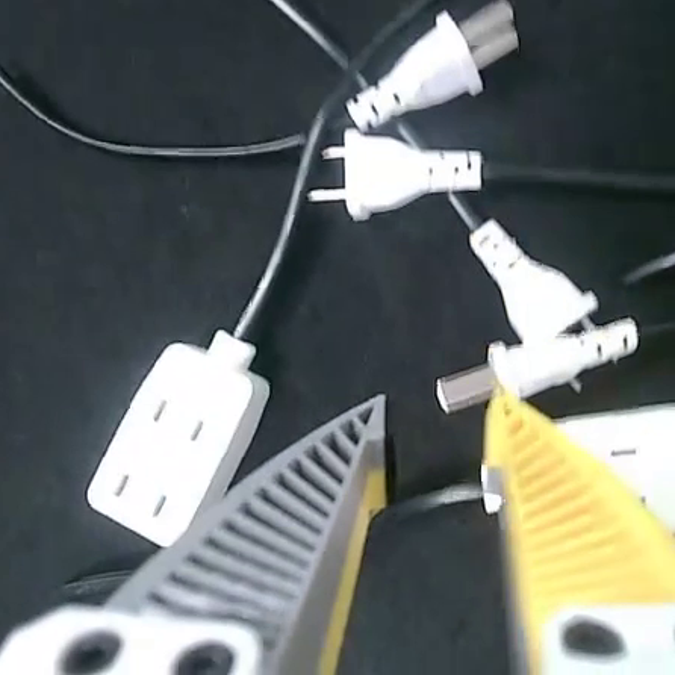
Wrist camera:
The object referred to as the corded white block at (188,429) is roughly 6cm long.
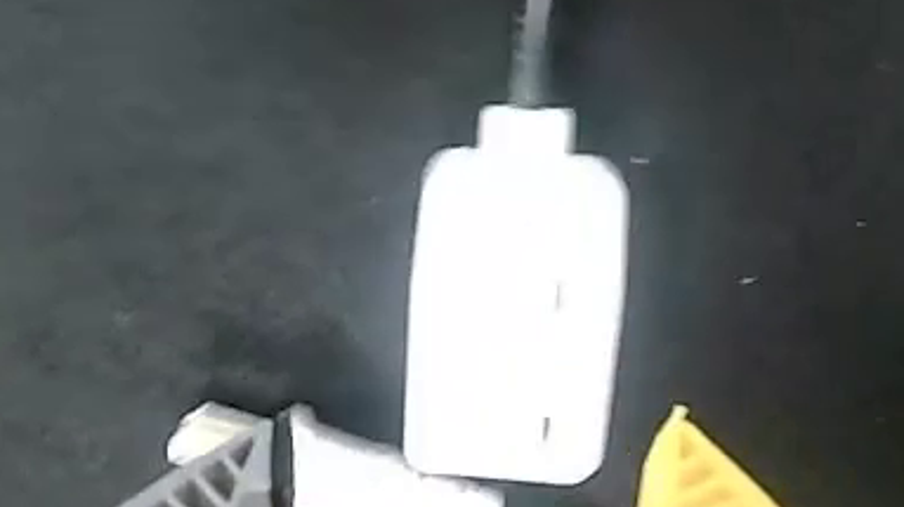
The object referred to as the white connector at (520,246) is roughly 5cm long.
